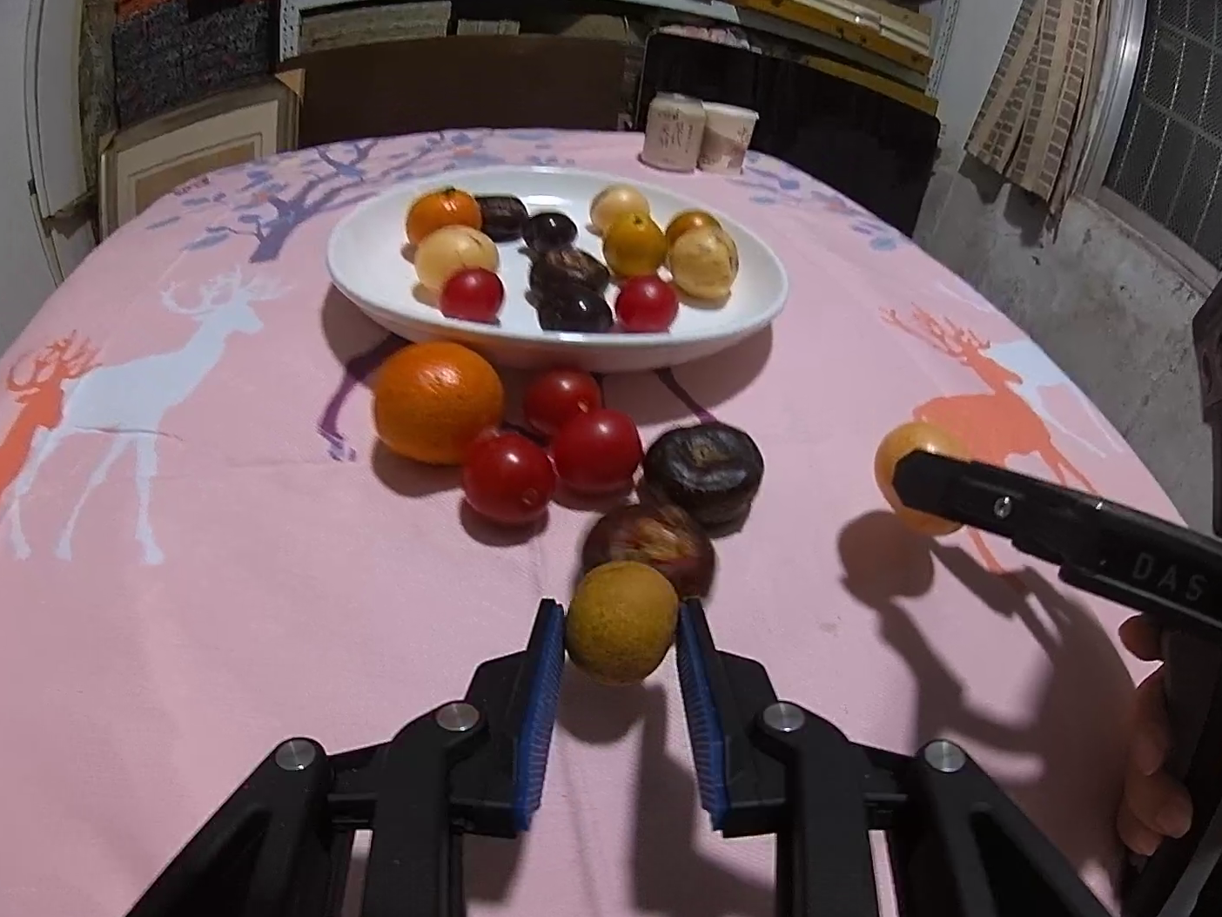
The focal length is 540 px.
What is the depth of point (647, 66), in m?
1.019
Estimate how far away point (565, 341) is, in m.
0.188
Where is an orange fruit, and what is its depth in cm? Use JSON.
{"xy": [434, 392], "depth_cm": 16.6}
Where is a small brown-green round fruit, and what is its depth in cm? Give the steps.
Pixel: (623, 612)
Opposite edges: (612, 684), (629, 562)
Size in the image = sqrt((629 - 612)^2 + (684 - 562)^2) = 123 px
Actual size: about 2.8 cm
Distance = focal length * actual size / size in the image = 540 * 2.8 / 123 = 12.3 cm
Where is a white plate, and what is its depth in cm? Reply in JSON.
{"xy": [366, 262], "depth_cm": 25.5}
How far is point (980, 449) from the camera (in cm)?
25.1
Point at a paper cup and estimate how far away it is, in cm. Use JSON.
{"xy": [729, 129], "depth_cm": 51.3}
